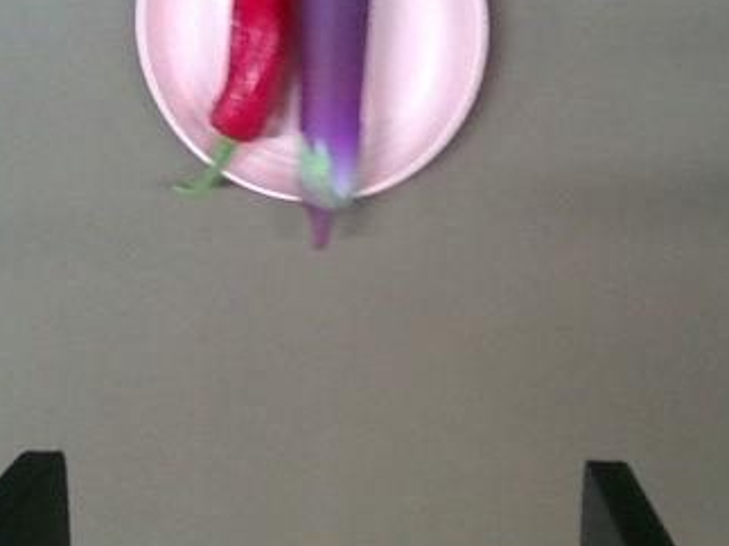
(1) How far forward along the approach axis does the chili pepper at [262, 12] sit relative to the gripper's fingertips?
A. 54.0 cm
B. 32.1 cm
Solution: B
(2) In the gripper frame, where vertically is the chili pepper at [262, 12] compared with the gripper's line of pointing?
A. 12.6 cm down
B. 12.6 cm up
Solution: B
(3) Tell me which way, left or right, the TCP should go for the chili pepper at [262, 12].
A. right
B. left
Solution: B
